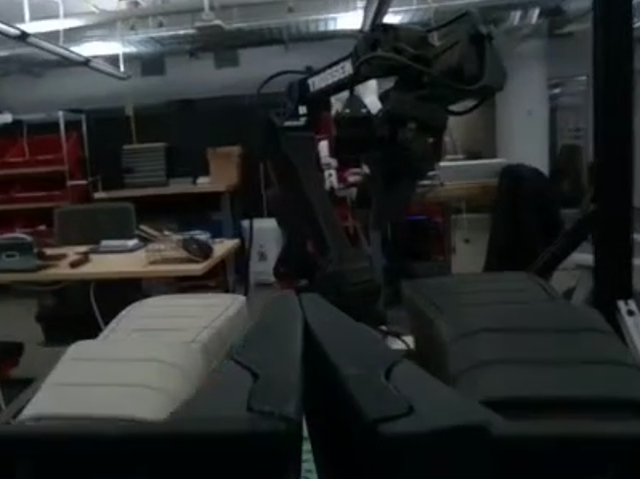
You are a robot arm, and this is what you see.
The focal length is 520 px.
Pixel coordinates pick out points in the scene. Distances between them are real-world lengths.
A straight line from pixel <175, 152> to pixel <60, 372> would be 5.06 metres long.
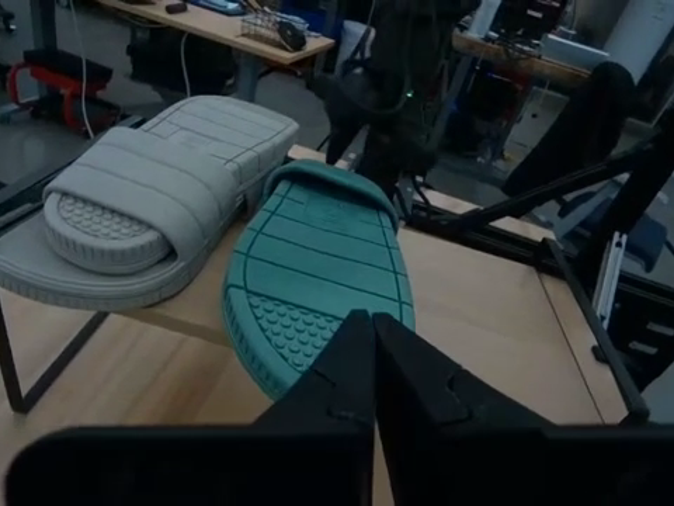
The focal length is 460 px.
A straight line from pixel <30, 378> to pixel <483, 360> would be 0.48 metres long.
